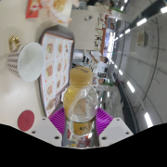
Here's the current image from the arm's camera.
Of the white paper cup at pixel <27, 61> and point <38, 114>, the lower depth value goes to the white paper cup at pixel <27, 61>.
Point <94, 17> sits 46.8 cm from the camera.
Out of point <132, 123> and point <46, 82>, the one further from the camera is point <132, 123>.
